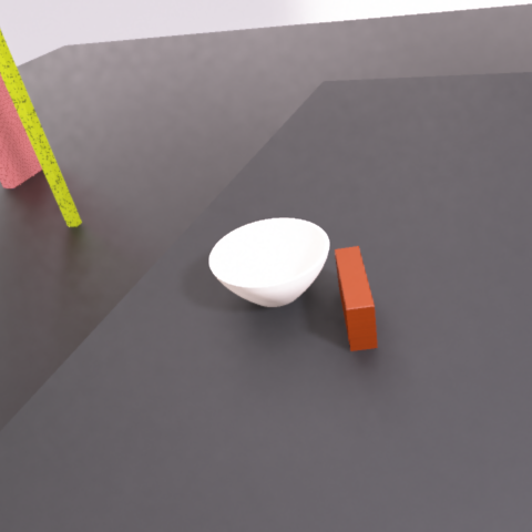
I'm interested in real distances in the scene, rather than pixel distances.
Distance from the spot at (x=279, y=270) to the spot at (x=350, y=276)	11.7 centimetres
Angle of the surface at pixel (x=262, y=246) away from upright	33 degrees
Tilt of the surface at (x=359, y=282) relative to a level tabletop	0 degrees
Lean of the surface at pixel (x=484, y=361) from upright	90 degrees
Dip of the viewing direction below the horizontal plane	34 degrees
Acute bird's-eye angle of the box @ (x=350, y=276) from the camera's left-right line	90 degrees
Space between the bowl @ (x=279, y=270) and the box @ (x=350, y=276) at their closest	0.6 centimetres
